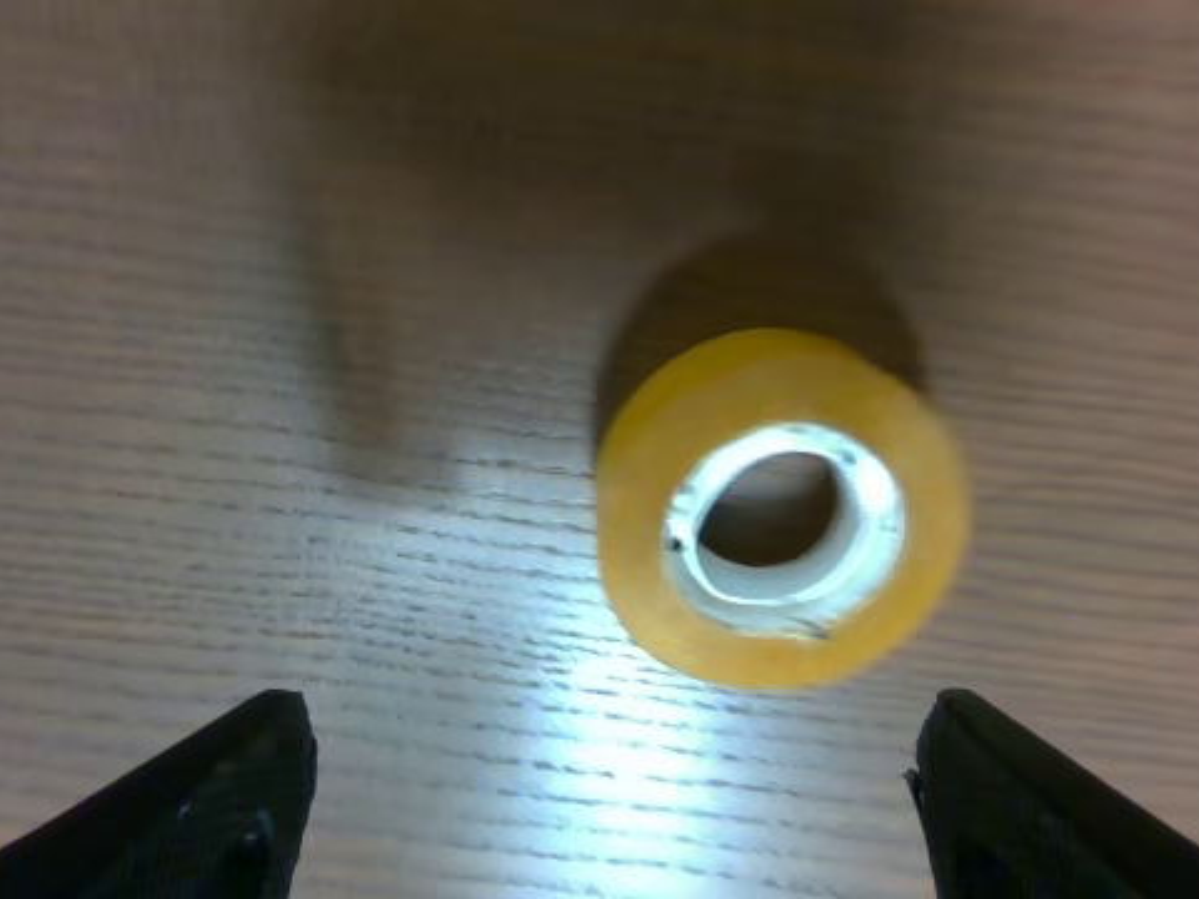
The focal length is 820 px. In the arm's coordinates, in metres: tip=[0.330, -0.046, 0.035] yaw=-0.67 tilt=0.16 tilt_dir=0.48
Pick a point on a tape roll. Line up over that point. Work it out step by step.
Tape roll: at (765, 395)
Spot straight below the gripper: (579, 561)
Error right in the picture ≈ 0.026 m
Error up in the picture ≈ 0.033 m
Picture right, in the arm's axes = (cos(yaw), sin(yaw)) = (cos(-0.67), sin(-0.67)) = (0.784, -0.621)
Picture up, in the arm's axes = (-sin(yaw), cos(yaw)) = (0.621, 0.784)
Move = error right · picture right + error up · picture up = 0.026 · (0.784, -0.621) + 0.033 · (0.621, 0.784) = (0.041, 0.010) m
Goal = tip + move = (0.330, -0.046) + (0.041, 0.010) = (0.371, -0.036) m
Distance to move = √(0.041² + 0.010²) = 0.042 m
Lined up before moving (within 0.02 m)? 0.042 ≥ 0.02, so no
